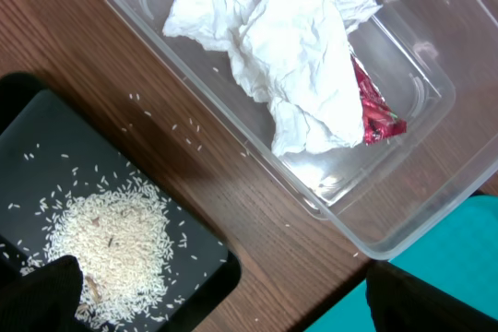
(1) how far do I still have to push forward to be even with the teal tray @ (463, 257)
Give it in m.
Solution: 0.178 metres
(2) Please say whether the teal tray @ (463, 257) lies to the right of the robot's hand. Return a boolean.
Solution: True
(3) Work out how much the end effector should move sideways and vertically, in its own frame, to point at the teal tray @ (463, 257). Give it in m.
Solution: Right by 0.261 metres, down by 0.160 metres
